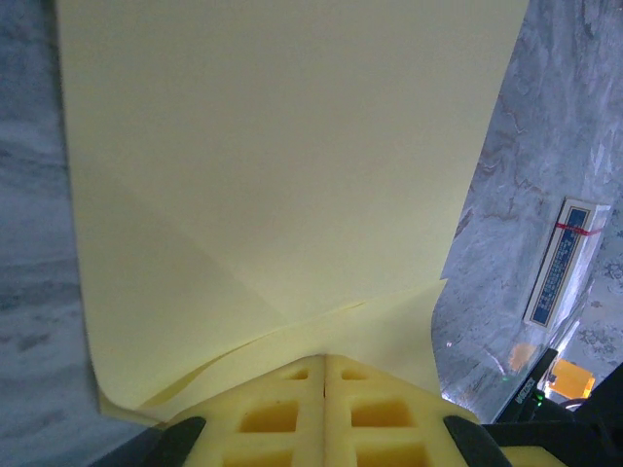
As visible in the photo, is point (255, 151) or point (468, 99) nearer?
point (255, 151)

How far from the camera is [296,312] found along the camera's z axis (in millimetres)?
81

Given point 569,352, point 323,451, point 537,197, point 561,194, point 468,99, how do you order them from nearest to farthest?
1. point 323,451
2. point 468,99
3. point 537,197
4. point 561,194
5. point 569,352

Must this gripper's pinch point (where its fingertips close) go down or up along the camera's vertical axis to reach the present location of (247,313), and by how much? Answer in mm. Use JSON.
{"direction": "up", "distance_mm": 20}

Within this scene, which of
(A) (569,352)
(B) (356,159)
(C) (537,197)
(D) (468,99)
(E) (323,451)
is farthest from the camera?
(A) (569,352)

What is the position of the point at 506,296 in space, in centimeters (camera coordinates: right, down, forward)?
(10.5, 3.4, 20.9)

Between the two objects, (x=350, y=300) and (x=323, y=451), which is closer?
(x=323, y=451)

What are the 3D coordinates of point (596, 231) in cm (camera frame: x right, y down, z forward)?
(19.0, -0.2, 25.6)

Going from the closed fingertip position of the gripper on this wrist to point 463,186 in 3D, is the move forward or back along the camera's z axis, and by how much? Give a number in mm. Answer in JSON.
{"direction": "forward", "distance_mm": 30}

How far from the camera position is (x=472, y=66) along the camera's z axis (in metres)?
0.103

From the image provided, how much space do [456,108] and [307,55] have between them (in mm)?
57

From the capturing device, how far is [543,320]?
25.5 centimetres

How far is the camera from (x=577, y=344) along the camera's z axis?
609 millimetres

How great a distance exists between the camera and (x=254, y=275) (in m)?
0.069

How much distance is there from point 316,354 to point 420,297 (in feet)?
0.155

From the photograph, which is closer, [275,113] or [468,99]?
[275,113]

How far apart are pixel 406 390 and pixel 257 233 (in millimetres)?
40

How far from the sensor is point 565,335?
0.511 metres

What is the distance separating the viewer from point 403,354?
12.6 cm

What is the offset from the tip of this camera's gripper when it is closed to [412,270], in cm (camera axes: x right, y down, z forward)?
(2.7, -2.4, 2.1)

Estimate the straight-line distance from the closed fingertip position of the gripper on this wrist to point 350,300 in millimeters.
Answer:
20

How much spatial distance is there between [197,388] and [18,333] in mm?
31

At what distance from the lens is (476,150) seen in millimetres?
121

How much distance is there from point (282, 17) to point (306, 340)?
0.064 m

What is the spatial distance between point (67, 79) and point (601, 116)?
301 mm

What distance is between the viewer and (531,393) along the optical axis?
0.361 meters

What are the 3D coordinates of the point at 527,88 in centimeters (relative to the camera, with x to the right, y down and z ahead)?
(7.6, -5.3, 13.7)
